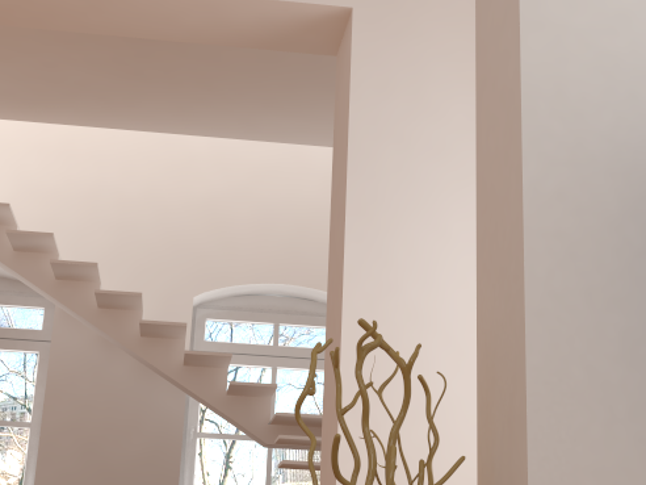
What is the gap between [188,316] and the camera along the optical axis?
8.57 metres

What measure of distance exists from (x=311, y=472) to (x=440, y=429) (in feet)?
8.39

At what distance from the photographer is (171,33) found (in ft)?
17.5

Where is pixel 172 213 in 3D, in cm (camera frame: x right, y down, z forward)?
(-113, -22, 877)

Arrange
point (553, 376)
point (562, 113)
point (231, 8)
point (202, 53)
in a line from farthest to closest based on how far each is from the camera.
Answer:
point (202, 53) > point (231, 8) > point (562, 113) > point (553, 376)

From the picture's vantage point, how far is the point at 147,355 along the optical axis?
778 cm

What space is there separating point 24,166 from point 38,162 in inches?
4.3

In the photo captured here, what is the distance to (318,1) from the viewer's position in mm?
5009

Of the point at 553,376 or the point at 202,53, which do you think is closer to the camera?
the point at 553,376

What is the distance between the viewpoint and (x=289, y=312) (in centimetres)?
904

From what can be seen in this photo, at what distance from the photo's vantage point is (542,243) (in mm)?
2197

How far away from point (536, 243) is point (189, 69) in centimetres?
472

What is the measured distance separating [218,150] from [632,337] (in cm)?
698

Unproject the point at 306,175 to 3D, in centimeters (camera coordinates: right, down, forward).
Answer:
(-13, -52, 899)

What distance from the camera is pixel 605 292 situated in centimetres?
219

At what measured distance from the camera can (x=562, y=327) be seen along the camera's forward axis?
2.16m

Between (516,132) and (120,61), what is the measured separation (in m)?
4.64

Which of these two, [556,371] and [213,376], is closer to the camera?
[556,371]

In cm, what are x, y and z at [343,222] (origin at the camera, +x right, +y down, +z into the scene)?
(8, -8, 481)

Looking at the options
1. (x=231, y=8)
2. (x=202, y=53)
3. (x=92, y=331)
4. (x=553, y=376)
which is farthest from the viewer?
(x=92, y=331)

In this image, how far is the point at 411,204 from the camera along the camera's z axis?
4808mm

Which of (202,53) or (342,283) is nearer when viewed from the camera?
(342,283)

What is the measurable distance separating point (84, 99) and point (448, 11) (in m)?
2.89
